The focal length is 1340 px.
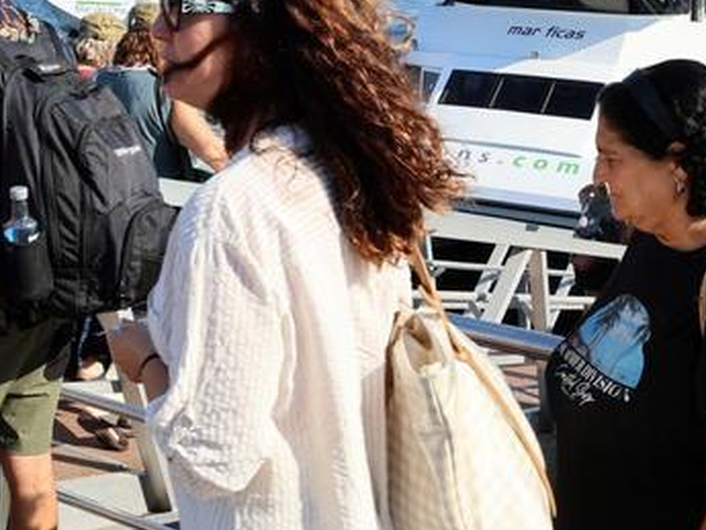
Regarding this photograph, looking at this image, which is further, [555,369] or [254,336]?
[555,369]

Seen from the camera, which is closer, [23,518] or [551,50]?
[23,518]

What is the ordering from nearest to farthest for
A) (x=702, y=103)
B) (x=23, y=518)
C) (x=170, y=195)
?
(x=702, y=103) < (x=23, y=518) < (x=170, y=195)

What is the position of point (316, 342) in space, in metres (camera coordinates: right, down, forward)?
(-0.05, 0.10, 1.69)

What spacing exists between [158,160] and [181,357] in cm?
396

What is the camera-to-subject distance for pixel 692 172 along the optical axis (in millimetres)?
2087

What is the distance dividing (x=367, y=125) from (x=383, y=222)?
0.43 ft

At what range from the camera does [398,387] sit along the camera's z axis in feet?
5.88

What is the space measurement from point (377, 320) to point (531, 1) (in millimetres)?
13576

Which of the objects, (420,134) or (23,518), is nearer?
(420,134)

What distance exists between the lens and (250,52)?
69.2 inches

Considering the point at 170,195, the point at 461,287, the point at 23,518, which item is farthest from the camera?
the point at 461,287

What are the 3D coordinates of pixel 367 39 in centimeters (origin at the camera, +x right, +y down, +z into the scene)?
(2, -30, 176)

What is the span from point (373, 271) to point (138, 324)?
36 cm

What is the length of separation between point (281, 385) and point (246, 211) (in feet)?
0.75

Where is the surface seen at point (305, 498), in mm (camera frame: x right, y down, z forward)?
(-61, 299, 1740)

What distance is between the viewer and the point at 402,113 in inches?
70.0

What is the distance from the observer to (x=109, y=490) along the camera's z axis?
500cm

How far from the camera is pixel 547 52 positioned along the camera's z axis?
46.6ft

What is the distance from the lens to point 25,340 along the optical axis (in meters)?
2.99

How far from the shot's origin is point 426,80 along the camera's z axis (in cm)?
1428

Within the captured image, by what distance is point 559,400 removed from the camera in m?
2.31

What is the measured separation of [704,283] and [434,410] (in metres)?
0.54
